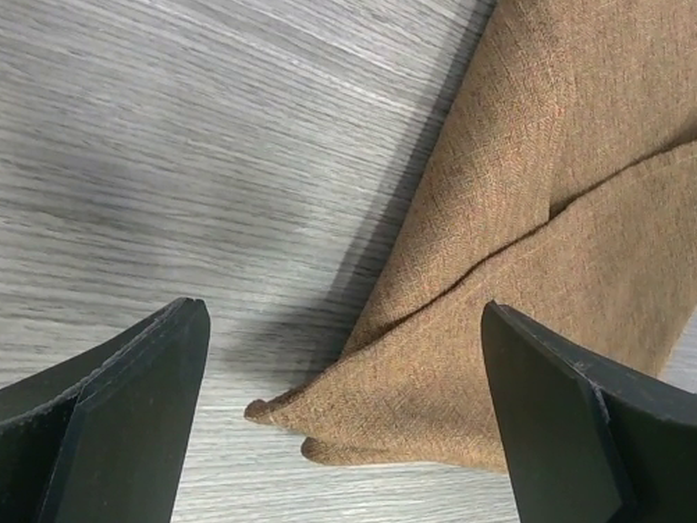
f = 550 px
Operator: I need the distance between the fingertips and the tan-brown napkin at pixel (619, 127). Measure in cm. Round it.
Robot: 19
